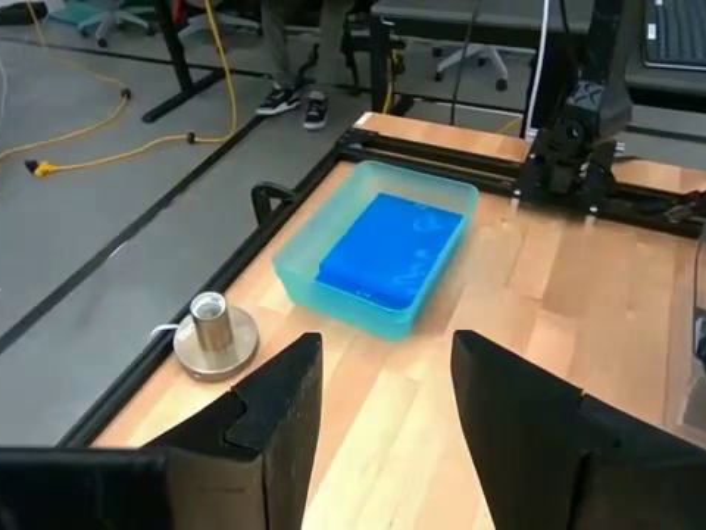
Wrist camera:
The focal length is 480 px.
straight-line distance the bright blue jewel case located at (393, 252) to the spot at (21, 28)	199 inches
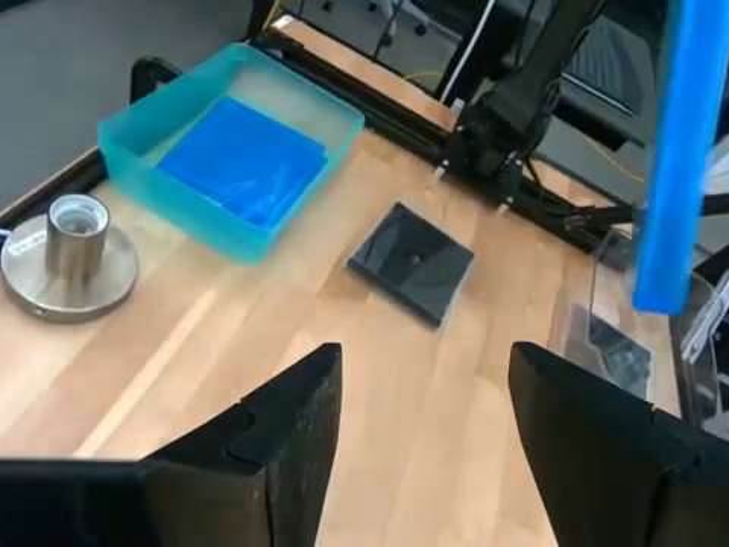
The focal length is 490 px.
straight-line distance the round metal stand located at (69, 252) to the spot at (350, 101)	18 inches
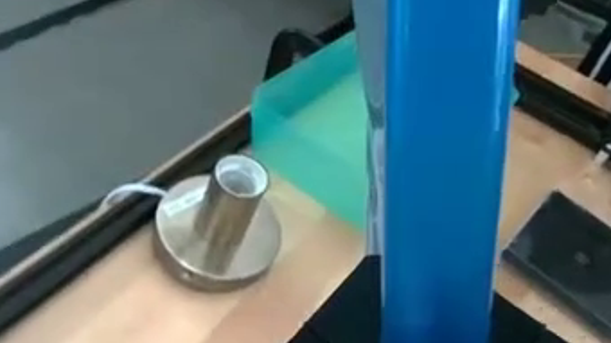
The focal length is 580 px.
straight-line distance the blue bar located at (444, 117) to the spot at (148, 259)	16 inches
